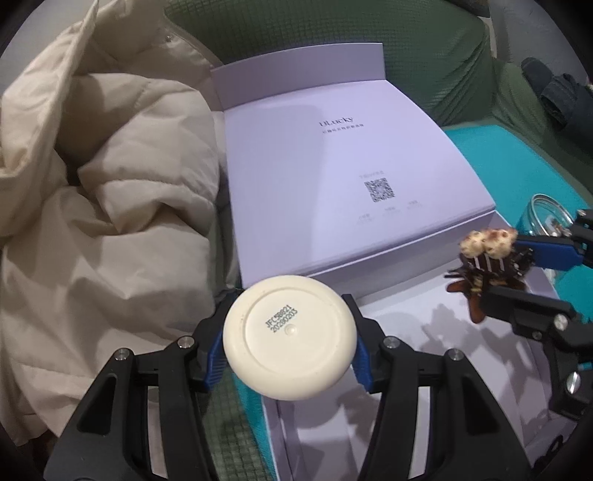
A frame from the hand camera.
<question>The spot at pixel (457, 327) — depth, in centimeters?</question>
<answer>13.7 cm</answer>
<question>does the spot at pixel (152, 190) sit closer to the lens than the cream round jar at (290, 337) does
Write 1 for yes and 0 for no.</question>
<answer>0</answer>
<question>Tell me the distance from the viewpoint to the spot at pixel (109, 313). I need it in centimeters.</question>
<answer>8.9 cm</answer>
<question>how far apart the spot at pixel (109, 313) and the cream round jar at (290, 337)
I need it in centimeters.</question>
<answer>9.8 cm</answer>
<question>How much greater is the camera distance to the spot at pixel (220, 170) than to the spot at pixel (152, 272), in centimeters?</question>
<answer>7.6 cm</answer>
